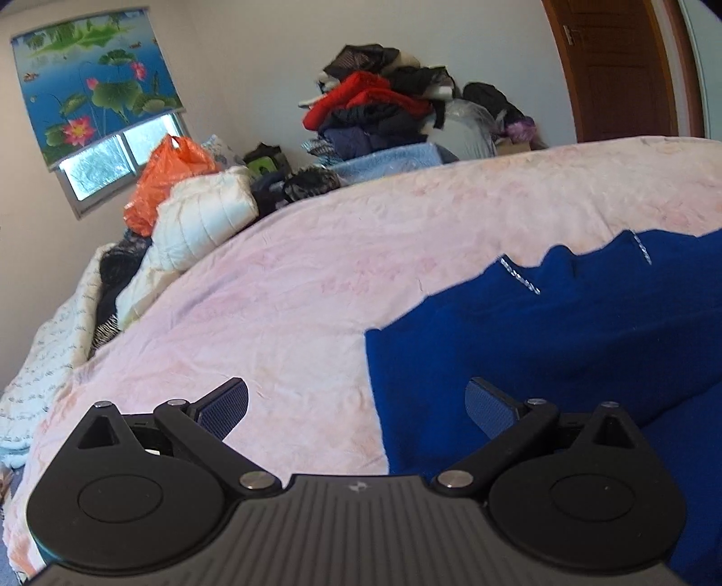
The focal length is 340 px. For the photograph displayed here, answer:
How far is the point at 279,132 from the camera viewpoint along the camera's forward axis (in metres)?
2.482

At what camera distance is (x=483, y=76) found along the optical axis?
1728 millimetres

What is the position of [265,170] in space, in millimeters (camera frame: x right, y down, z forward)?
(-682, -989, 2363)

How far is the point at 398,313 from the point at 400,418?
0.409 feet

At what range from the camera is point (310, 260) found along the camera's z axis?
47.4 centimetres

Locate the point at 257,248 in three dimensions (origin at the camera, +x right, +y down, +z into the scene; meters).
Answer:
(-0.178, -0.096, 0.594)

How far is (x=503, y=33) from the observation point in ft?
4.875

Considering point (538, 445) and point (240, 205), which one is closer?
point (538, 445)

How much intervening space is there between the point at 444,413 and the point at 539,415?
121mm

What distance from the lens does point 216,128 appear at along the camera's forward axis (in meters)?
2.387

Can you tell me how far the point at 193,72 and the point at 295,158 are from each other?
1.233 metres

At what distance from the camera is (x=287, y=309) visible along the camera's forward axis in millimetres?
386

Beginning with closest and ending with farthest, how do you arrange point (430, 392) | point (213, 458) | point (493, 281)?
point (213, 458), point (430, 392), point (493, 281)

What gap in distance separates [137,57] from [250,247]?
2.437 metres

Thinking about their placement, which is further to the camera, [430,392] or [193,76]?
[193,76]

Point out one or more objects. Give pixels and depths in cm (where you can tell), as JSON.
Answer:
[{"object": "orange plastic bag", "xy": [167, 180], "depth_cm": 88.1}, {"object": "dark blue garment", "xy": [564, 334], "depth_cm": 20.4}, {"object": "window", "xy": [113, 158]}, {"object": "white padded jacket", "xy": [199, 221], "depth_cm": 70.8}, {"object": "bed", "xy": [316, 289], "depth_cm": 40.0}, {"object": "wooden door", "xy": [623, 68]}]

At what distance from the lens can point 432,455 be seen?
0.580 ft

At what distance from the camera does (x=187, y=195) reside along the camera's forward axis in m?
0.779
